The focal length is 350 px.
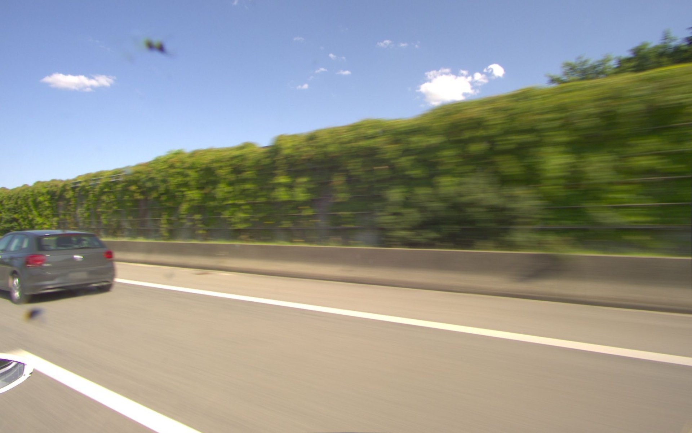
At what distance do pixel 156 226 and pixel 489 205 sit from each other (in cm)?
1580

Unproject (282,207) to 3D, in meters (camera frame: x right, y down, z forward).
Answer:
(-2.39, -0.56, 13.23)

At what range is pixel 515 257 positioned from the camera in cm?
734

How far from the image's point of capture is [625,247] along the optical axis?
25.9 feet

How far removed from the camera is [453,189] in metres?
9.33

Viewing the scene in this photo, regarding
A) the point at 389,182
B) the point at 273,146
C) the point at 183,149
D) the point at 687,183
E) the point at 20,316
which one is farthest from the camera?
the point at 183,149

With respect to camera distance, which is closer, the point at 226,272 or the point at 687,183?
the point at 687,183

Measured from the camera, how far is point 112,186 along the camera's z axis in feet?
64.8

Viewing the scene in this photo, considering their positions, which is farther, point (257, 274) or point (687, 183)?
point (257, 274)

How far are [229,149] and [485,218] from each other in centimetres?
1040

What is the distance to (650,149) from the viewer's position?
7.41 m

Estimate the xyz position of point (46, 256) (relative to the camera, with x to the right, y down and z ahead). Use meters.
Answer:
(-5.51, 0.58, 6.50)

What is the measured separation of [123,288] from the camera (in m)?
7.76

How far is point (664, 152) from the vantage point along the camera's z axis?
7.32 meters

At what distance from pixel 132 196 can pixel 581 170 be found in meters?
19.8

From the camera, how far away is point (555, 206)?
8420 millimetres

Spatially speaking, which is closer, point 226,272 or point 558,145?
point 558,145

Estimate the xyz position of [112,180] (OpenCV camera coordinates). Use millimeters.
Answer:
(-12806, -2262, 19399)

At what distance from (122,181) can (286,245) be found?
13.8 meters

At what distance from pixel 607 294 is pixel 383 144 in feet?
21.1

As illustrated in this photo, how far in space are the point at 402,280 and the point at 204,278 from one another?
18.6 ft

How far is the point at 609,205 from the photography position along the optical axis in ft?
26.1

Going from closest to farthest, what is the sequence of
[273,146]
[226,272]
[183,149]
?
[226,272]
[273,146]
[183,149]
